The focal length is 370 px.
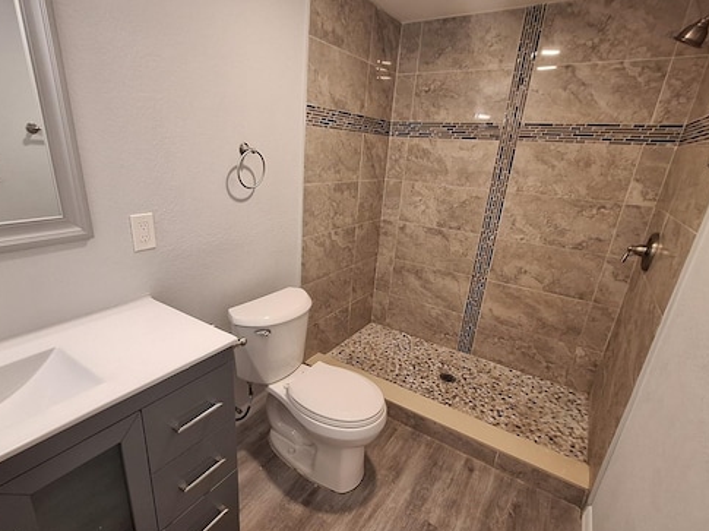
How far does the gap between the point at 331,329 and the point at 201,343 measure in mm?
1457

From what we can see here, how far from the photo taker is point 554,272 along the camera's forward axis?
224cm

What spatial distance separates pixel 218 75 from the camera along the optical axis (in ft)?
4.49

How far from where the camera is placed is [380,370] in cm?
234

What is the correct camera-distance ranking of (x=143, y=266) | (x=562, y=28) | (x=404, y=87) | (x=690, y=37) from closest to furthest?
(x=143, y=266)
(x=690, y=37)
(x=562, y=28)
(x=404, y=87)

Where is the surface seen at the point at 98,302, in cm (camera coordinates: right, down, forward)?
(-84, 12, 115)

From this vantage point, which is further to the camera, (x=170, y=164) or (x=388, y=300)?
(x=388, y=300)

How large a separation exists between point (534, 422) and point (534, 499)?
433 mm

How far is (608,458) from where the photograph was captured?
143cm

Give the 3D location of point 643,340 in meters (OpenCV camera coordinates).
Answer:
(1.04, 0.28, 1.42)

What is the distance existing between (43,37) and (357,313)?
2177 mm

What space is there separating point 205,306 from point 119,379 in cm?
71

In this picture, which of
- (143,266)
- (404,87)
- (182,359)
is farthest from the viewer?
(404,87)

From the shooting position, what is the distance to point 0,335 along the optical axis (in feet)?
3.13

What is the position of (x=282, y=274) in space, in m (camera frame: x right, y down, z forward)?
(-0.38, 0.05, 1.91)

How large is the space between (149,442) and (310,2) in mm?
1801

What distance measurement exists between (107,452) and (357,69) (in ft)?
6.62

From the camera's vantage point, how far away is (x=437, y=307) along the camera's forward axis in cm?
265

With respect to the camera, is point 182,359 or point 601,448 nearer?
point 182,359

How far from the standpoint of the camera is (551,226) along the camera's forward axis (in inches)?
86.3

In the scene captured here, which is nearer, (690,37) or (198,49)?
(198,49)

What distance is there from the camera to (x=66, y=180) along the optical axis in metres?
1.01

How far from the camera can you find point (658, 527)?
90 cm
